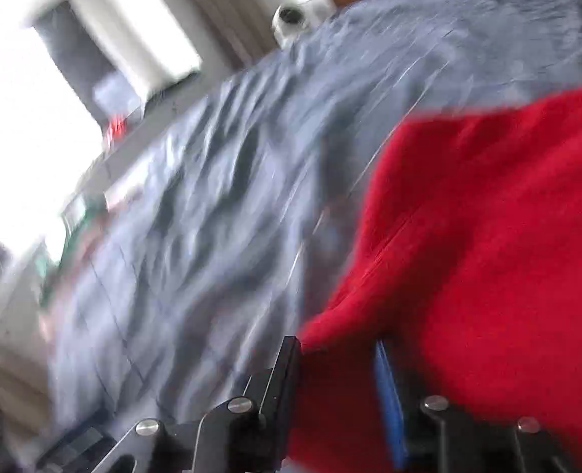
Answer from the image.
- distance camera to the red garment at (529, 263): 11 cm
- camera depth of the spot at (450, 33): 43 cm
- the spot at (451, 264) depth (from camera): 12 cm
- the spot at (451, 264) ↔ the red garment at (529, 263) distance: 4 cm
- which farther the spot at (477, 81) vs the spot at (231, 108): the spot at (231, 108)
- 3D distance between the spot at (344, 399) and the spot at (477, 81): 33 cm
